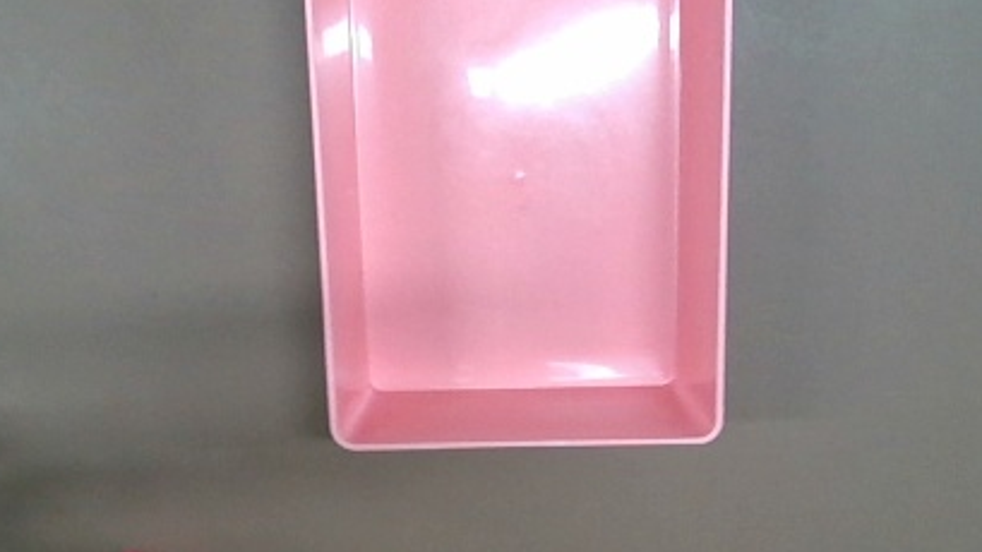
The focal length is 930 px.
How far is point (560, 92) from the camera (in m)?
0.626
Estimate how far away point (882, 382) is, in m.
0.655
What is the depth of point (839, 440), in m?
0.666
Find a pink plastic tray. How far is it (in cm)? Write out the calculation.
Pixel: (522, 56)
Edge pixels: (317, 172), (725, 164)
Size in pixels = √((725 − 317)² + (172 − 164)²) = 408 px
Physical size ≈ 24.8 cm
Distance = focal length × physical size ÷ size in pixels = 930 × 24.8 ÷ 408 = 56.5 cm
